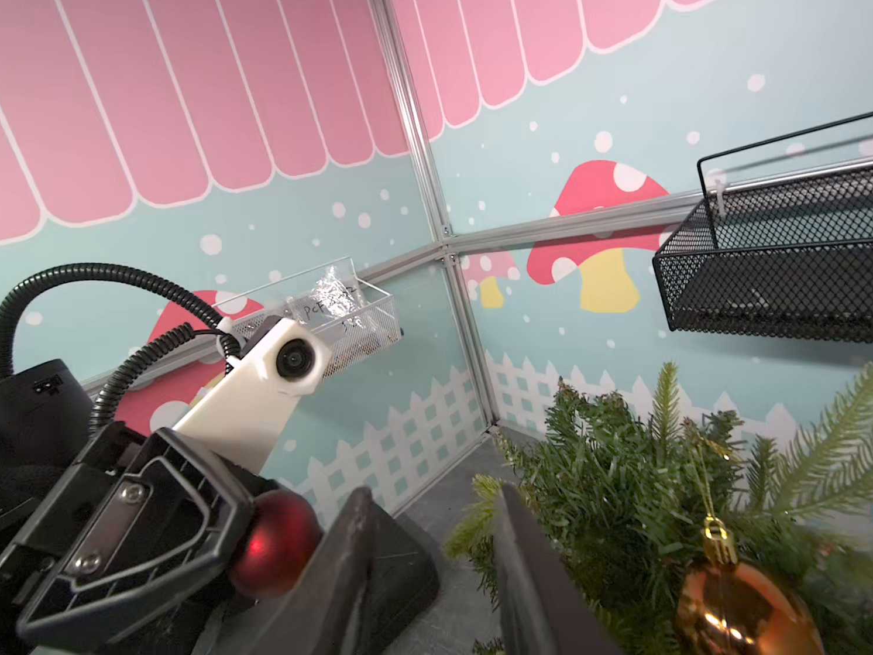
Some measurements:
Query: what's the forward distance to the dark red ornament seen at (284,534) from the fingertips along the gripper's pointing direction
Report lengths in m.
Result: 0.013 meters
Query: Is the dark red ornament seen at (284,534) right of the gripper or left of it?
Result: Left
